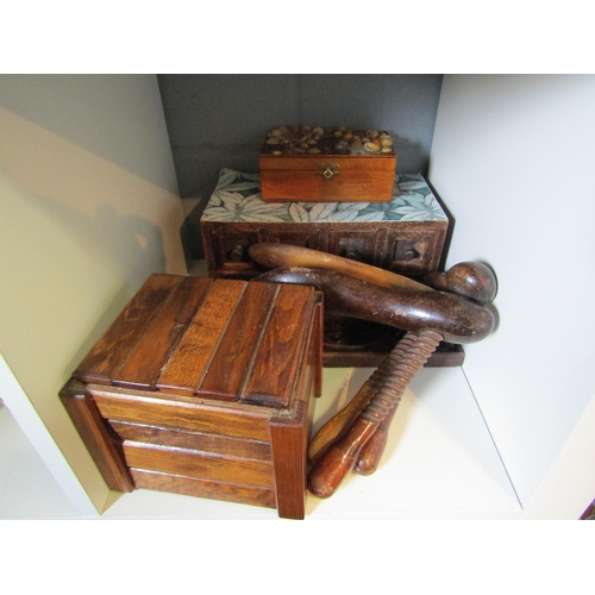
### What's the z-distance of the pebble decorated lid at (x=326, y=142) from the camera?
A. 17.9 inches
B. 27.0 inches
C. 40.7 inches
B.

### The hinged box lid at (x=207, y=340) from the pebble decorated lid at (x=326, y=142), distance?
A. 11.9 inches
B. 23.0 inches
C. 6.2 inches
A.

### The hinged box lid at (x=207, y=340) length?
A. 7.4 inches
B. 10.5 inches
A.

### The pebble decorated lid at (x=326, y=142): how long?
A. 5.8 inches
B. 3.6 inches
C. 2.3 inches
A.

